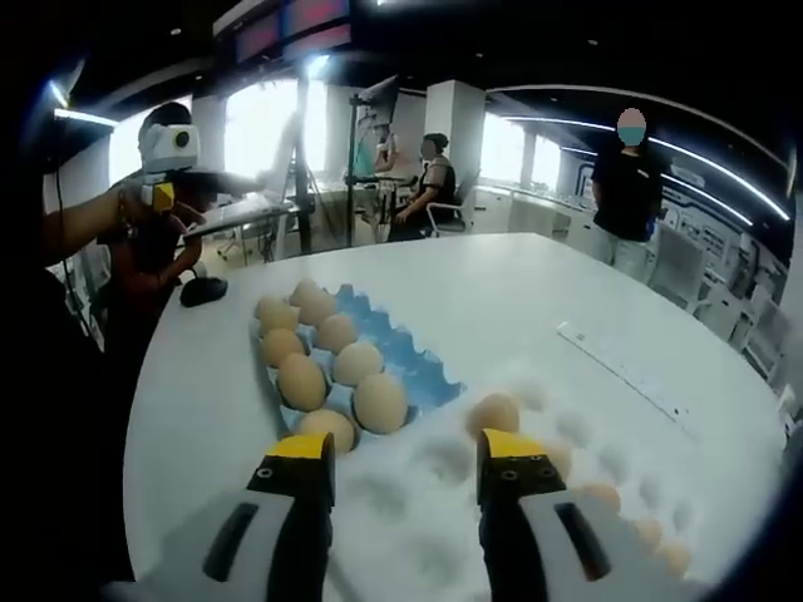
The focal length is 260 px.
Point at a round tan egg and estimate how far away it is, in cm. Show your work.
Pixel: (380, 398)
Edges: (354, 403), (407, 403)
Apparent size = 407 − 354 = 53 px
Actual size ≈ 3.9 cm
Distance from the camera = focal length × actual size ÷ apparent size = 260 × 3.9 ÷ 53 = 19.1 cm
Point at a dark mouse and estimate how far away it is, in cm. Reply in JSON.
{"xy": [198, 291], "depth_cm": 35.6}
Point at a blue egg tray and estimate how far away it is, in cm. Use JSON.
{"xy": [417, 369], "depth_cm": 24.0}
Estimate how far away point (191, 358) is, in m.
0.248
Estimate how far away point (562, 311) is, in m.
0.403
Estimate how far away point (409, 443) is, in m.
0.165
